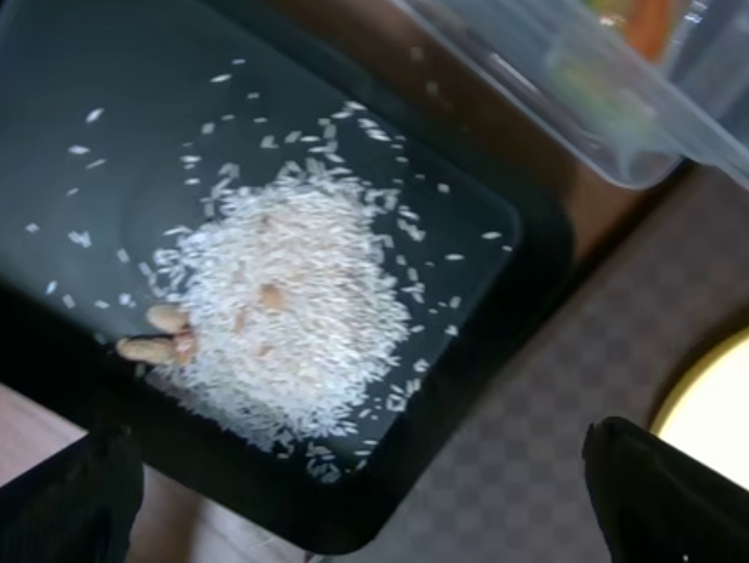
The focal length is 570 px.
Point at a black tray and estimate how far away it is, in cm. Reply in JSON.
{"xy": [108, 33], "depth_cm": 24.3}
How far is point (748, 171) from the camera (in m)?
0.163
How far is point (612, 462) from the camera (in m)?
0.088
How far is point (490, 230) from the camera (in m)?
0.263
